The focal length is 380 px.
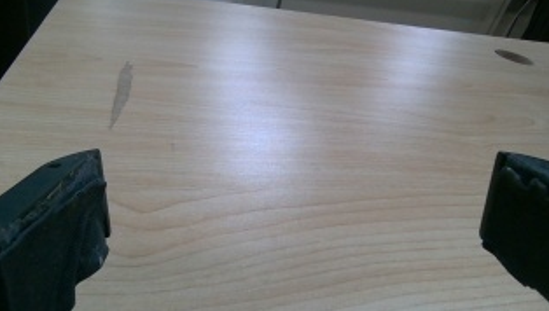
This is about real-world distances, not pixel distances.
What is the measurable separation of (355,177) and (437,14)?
1757mm

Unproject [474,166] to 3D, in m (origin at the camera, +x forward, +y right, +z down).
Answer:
(0.261, 0.134, 0.008)

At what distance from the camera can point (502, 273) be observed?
7.28 inches

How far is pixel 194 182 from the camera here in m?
0.192

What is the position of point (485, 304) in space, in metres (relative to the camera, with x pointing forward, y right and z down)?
(0.167, 0.090, 0.064)

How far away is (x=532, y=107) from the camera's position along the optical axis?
374mm

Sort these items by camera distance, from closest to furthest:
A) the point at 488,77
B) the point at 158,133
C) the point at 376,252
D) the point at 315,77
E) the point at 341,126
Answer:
the point at 376,252 → the point at 158,133 → the point at 341,126 → the point at 315,77 → the point at 488,77

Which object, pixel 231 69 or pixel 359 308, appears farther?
pixel 231 69

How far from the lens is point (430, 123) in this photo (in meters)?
0.301

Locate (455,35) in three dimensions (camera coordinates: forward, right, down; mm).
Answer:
(546, 254, -169)

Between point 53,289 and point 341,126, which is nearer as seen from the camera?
point 53,289

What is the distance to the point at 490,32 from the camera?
177.7 centimetres

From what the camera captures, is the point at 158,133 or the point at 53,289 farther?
the point at 158,133

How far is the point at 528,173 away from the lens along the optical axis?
79mm

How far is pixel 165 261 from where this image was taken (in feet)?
0.494

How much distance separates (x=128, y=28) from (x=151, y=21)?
0.110 ft

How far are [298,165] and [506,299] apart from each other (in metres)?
0.117

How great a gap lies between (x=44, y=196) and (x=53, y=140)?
0.507 ft

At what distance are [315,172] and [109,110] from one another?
0.131 metres

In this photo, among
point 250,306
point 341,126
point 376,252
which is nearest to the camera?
point 250,306

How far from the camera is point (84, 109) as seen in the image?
0.734 feet

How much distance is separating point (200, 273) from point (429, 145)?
7.54 inches

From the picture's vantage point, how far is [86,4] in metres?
0.368
